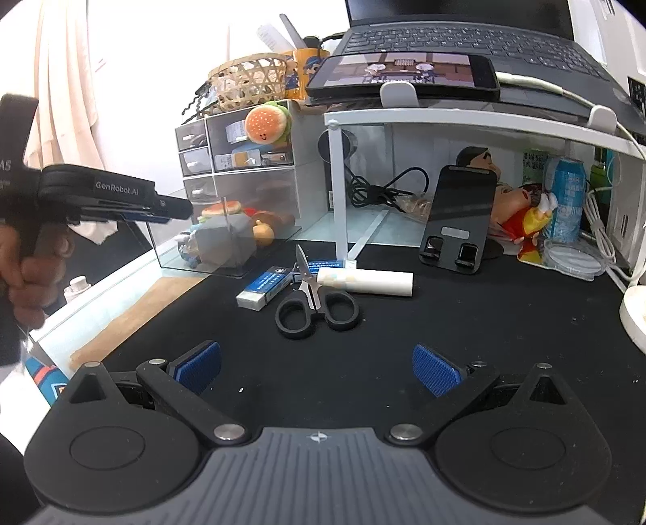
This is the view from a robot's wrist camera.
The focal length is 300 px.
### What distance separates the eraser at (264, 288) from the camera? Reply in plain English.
The depth of the eraser at (264, 288) is 25.7 centimetres.

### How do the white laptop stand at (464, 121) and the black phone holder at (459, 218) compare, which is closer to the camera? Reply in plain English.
Between the white laptop stand at (464, 121) and the black phone holder at (459, 218), the one more in the foreground is the white laptop stand.

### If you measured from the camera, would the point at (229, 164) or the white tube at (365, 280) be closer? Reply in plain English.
Of the point at (229, 164) and the white tube at (365, 280), nearest the camera position is the white tube at (365, 280).

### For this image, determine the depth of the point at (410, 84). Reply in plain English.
Seen from the camera, the point at (410, 84) lies at a depth of 19.0 centimetres.

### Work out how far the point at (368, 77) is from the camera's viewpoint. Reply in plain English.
The camera's distance to the point at (368, 77) comes out to 21.2 centimetres.

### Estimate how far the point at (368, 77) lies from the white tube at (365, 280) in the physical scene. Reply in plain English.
The real-world distance between the white tube at (365, 280) and the point at (368, 77) is approximately 17.3 centimetres.

